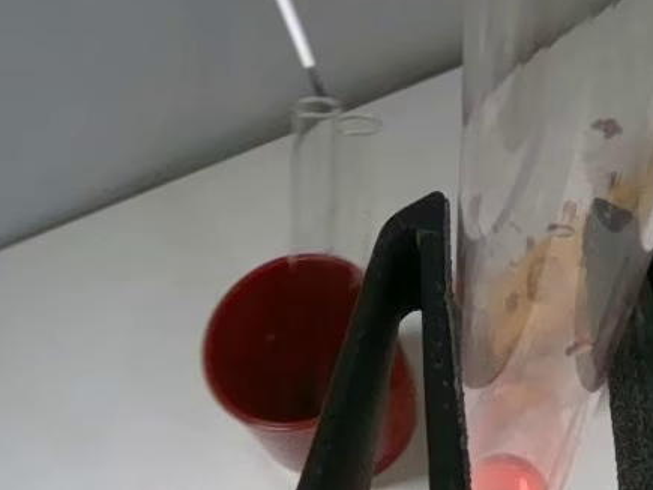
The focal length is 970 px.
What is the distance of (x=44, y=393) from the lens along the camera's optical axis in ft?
1.777

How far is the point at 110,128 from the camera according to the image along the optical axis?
555 mm

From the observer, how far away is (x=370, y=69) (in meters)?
0.575

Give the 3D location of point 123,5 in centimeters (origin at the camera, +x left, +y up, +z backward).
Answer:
(9.8, 11.9, -49.8)

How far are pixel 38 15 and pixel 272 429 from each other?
0.786 feet

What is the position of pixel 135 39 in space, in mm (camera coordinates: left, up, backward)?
(96, 105, -516)

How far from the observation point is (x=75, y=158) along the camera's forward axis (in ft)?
1.856

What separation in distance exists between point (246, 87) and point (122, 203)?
10.6cm

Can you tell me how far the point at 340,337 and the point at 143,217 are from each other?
185 millimetres

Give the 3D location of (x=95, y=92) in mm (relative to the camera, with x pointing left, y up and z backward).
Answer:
(120, 81, -534)

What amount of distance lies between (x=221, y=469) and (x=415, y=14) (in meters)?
0.270

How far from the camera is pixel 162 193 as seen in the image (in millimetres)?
592

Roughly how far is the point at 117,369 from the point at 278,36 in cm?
19.9

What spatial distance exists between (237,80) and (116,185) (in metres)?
0.100

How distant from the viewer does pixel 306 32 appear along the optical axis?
541 mm

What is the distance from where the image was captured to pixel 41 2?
48.5 centimetres

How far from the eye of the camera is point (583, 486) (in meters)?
0.431

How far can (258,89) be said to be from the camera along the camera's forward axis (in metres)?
0.562
